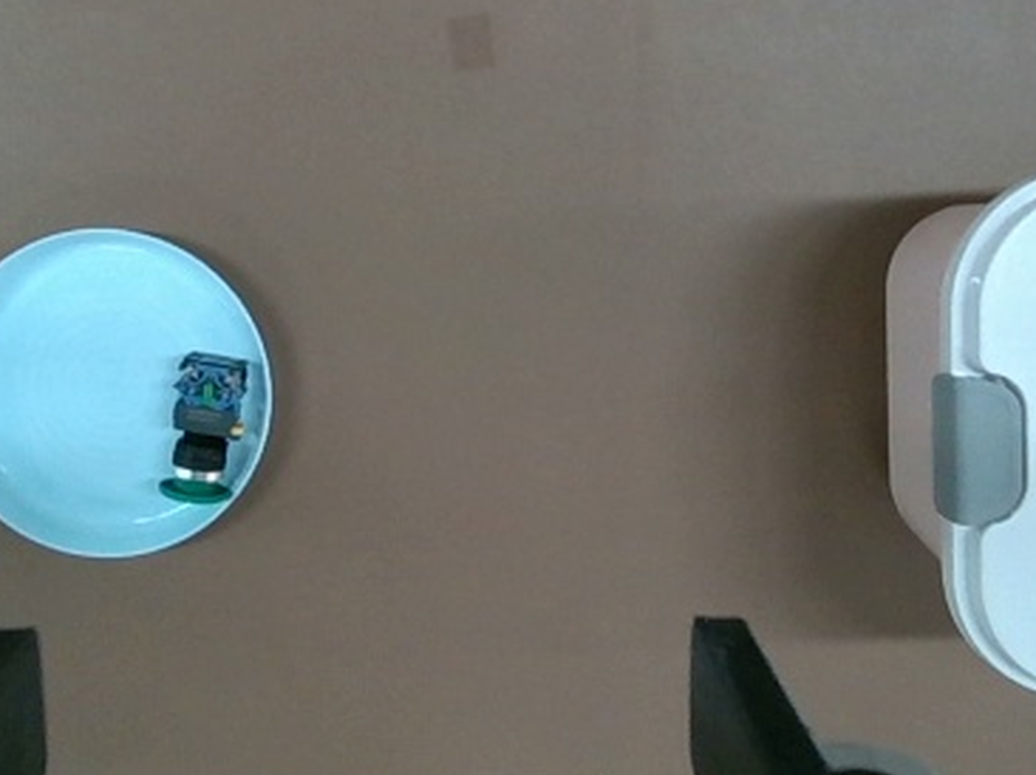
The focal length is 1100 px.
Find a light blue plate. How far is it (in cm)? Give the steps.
Pixel: (66, 349)
Endpoints: (104, 230), (104, 555)
Span in pixels = 555 - 230 = 325 px
Physical span ≈ 18.3 cm
Distance = focal length · physical span / span in pixels = 1100 · 18.3 / 325 = 61.9 cm
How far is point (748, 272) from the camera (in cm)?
61.6
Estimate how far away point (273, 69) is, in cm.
61.0
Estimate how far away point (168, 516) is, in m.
0.61
